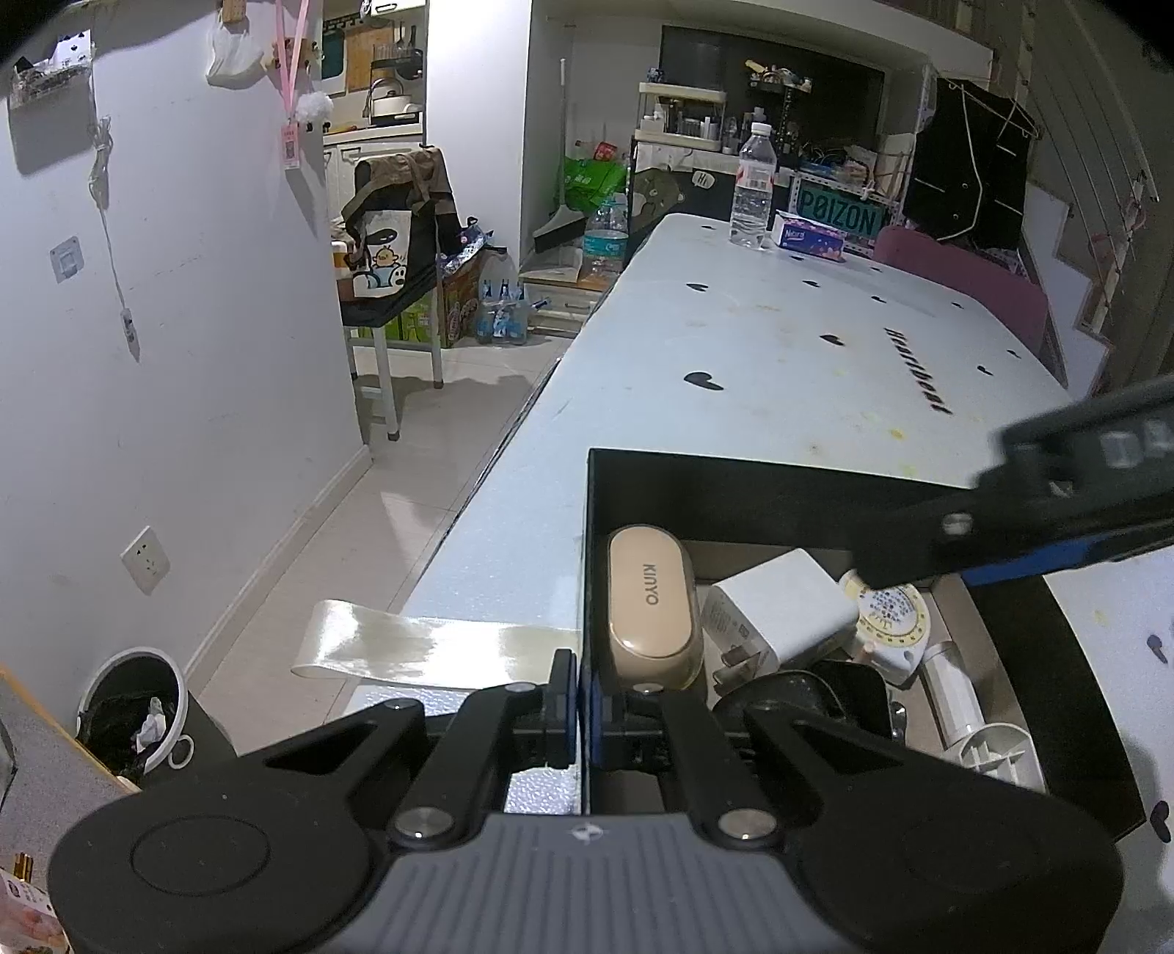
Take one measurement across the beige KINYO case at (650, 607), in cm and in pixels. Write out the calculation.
Physical span ≈ 3.3 cm
Edge pixels: (607, 607), (698, 607)
Span in the image = 698 - 607 = 91 px
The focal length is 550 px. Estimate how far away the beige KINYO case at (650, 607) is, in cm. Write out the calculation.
Distance from the camera = focal length × physical span / span in the image = 550 × 3.3 / 91 = 19.9 cm
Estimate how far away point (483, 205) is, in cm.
184.6
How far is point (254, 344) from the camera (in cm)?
89.7
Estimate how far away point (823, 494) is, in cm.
21.6
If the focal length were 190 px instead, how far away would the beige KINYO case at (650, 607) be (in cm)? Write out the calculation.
Distance from the camera = focal length × physical span / span in the image = 190 × 3.3 / 91 = 6.9 cm
